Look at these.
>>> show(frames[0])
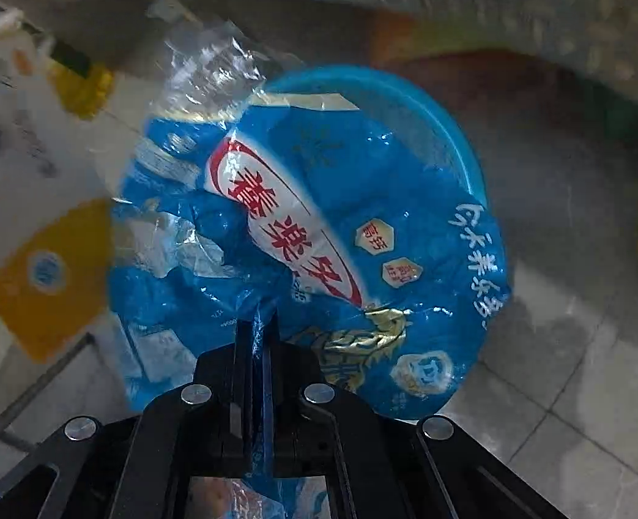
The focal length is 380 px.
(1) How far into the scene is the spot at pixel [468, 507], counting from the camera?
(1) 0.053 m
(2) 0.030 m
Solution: (1)
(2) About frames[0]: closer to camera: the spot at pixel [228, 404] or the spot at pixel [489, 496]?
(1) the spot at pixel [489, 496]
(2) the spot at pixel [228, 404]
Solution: (1)
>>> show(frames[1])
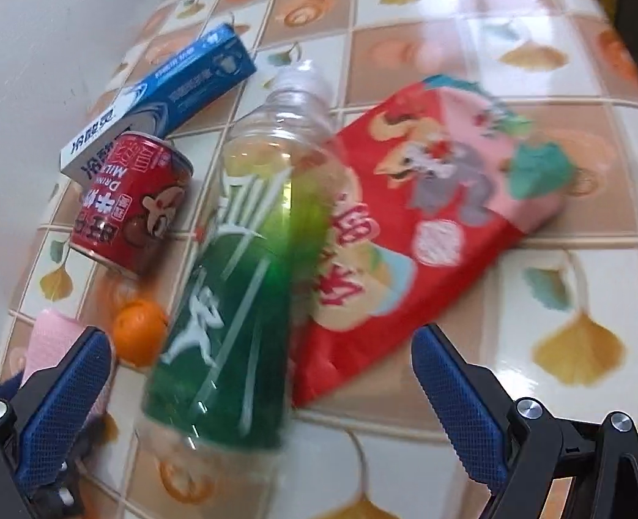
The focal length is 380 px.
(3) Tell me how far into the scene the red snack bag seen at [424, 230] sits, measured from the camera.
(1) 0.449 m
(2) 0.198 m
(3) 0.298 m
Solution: (2)
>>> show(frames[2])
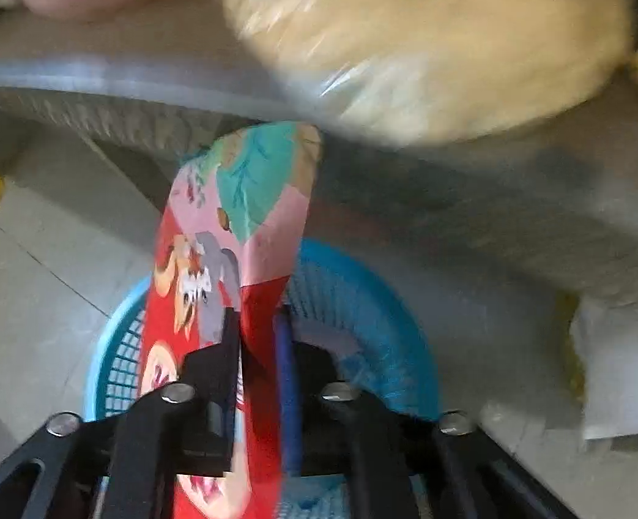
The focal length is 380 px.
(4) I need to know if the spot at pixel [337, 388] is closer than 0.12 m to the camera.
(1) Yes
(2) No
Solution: (1)
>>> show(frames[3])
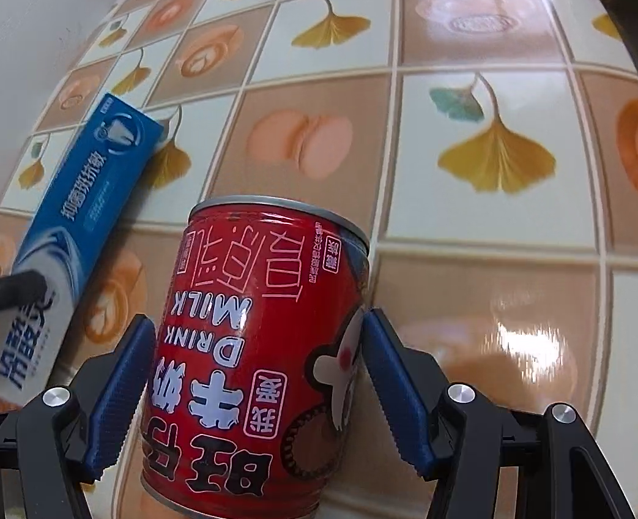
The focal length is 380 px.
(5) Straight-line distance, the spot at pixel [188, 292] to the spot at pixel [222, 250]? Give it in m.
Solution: 0.014 m
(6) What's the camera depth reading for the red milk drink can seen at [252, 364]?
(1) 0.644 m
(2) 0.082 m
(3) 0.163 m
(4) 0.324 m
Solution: (2)
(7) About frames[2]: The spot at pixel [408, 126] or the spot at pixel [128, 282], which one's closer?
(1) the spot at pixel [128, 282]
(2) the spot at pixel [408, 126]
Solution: (2)
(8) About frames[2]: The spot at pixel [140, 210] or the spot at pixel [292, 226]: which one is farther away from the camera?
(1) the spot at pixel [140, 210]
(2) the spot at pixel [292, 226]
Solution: (1)
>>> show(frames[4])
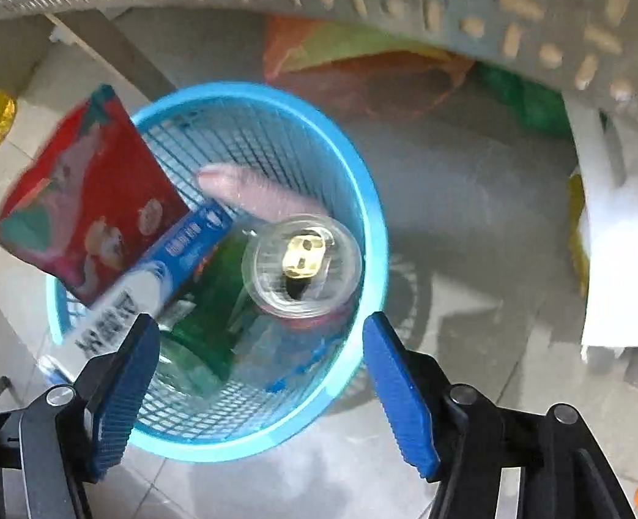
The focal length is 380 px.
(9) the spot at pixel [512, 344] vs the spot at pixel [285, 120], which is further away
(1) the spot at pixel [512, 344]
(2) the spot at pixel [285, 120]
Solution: (1)
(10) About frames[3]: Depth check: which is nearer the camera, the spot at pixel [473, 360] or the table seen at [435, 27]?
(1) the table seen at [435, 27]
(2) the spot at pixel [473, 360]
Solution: (2)
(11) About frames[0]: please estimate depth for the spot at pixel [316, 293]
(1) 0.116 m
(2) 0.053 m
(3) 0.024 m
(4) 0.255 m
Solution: (1)
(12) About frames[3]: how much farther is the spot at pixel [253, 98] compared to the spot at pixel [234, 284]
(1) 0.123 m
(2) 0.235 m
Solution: (1)
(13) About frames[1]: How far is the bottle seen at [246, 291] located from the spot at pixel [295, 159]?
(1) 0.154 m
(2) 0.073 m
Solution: (2)
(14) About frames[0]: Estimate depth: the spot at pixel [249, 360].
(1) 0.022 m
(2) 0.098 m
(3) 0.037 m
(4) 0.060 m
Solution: (2)
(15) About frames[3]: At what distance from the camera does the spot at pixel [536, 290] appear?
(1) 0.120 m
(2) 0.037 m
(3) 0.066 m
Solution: (1)
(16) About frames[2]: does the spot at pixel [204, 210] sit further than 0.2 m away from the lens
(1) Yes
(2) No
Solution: (2)
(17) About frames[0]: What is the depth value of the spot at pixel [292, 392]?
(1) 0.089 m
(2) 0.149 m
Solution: (1)
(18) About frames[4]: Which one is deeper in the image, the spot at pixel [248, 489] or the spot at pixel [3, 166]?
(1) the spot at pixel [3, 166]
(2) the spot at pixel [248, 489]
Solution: (1)
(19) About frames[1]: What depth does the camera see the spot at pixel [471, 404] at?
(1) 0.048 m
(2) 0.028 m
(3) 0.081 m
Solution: (3)
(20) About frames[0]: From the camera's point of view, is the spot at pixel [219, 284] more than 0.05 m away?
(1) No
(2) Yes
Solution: (2)
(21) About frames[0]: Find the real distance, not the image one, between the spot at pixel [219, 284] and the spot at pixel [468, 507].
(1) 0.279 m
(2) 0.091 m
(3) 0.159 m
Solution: (2)
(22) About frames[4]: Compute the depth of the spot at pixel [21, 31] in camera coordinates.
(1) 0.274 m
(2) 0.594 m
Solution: (2)
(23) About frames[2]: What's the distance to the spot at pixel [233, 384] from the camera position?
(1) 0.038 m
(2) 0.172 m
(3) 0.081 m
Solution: (3)
